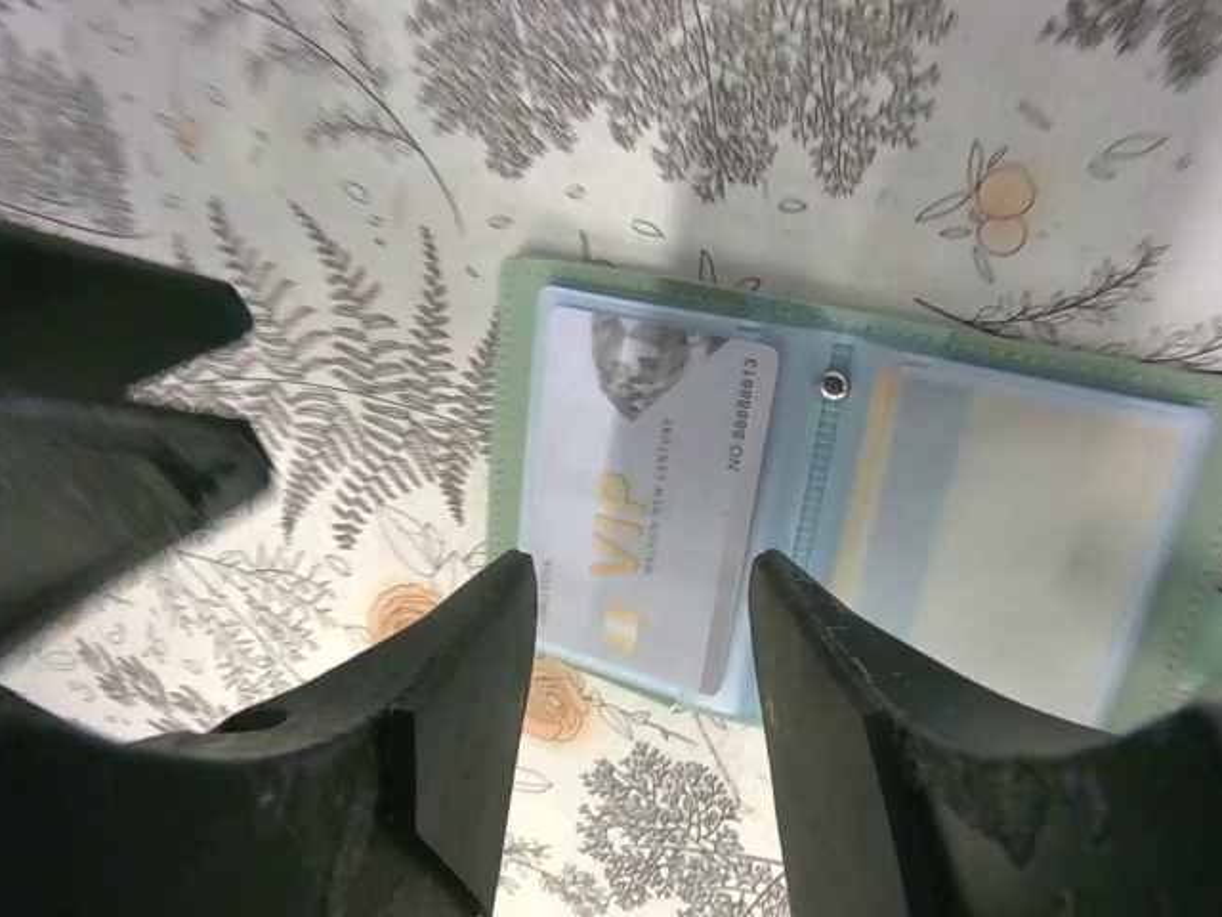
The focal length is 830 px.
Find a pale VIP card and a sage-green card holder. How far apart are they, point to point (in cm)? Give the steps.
Pale VIP card: at (652, 392), depth ≈ 18.3 cm
Sage-green card holder: at (999, 482), depth ≈ 16.9 cm
Offset in the image plane ≈ 7.4 cm
Depth offset = 18.3 - 16.9 = 1.4 cm
Total distance = √(offset in the image plane² + depth offset²) = √(7.4² + 1.4²) = 7.5 cm
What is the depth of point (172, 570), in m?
0.28
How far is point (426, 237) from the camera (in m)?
0.21
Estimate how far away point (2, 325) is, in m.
0.16
